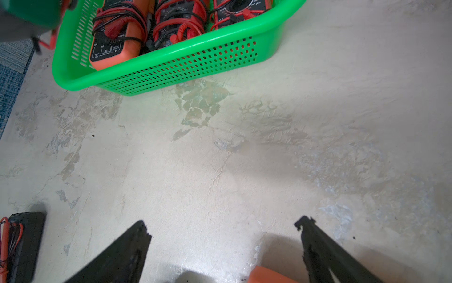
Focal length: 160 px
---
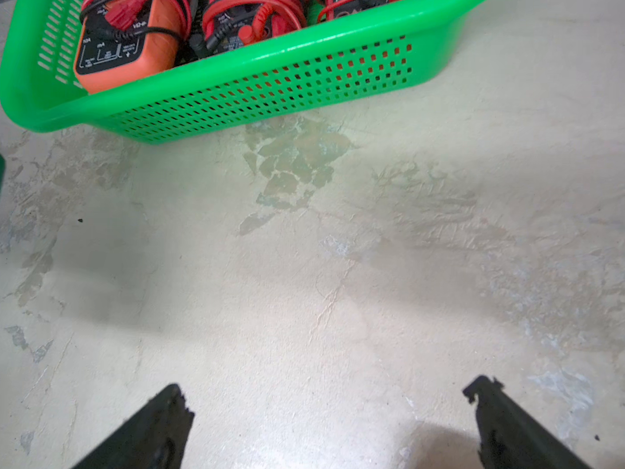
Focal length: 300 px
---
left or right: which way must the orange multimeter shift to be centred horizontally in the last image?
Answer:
right
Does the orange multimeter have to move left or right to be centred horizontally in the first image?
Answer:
right
